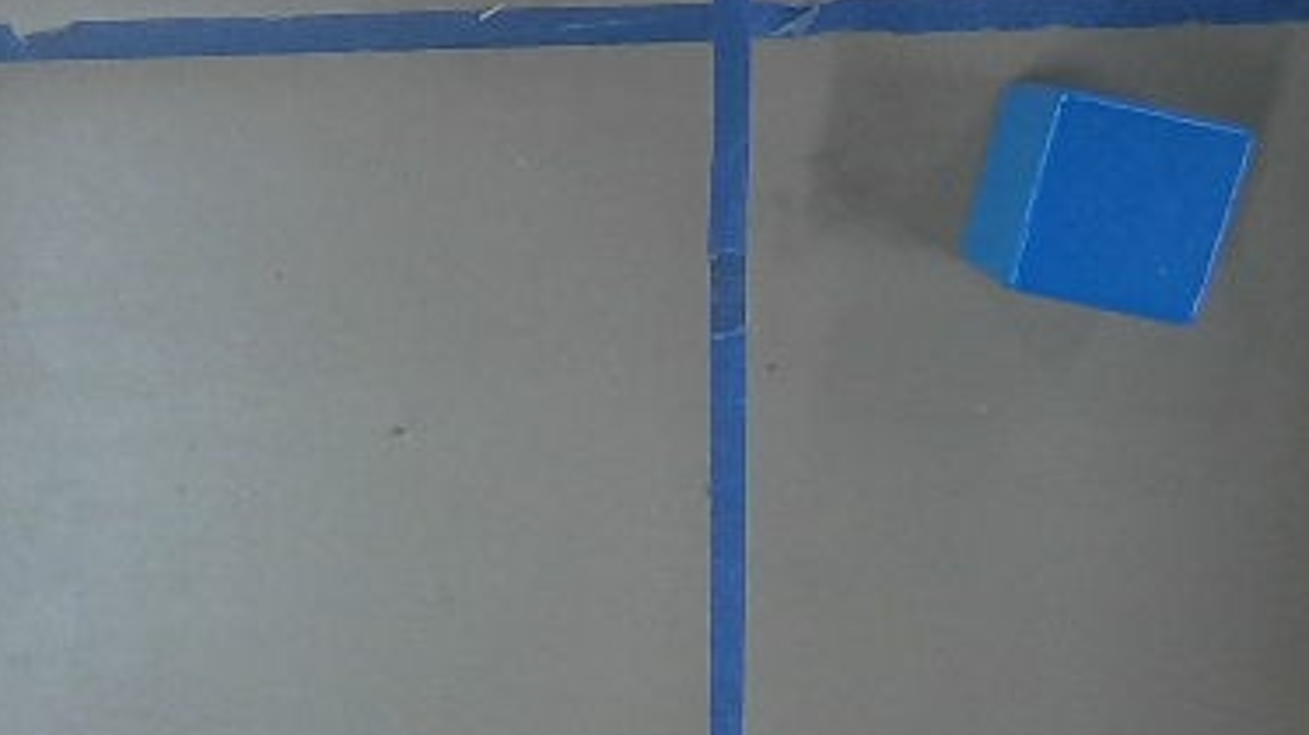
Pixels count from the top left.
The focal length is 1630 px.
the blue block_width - 0.061 m
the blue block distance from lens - 0.394 m
